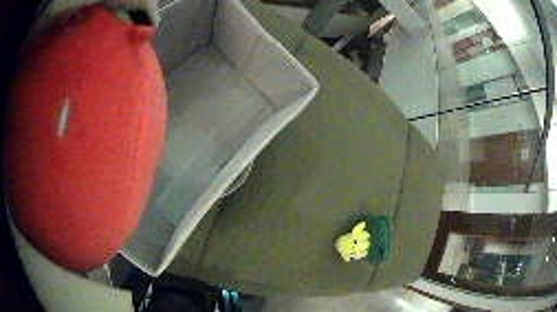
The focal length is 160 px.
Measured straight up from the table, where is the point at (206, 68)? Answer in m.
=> 0.015 metres
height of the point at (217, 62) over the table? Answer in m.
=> 0.015 metres
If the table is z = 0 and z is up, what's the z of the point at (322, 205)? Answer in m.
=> 0.000 metres
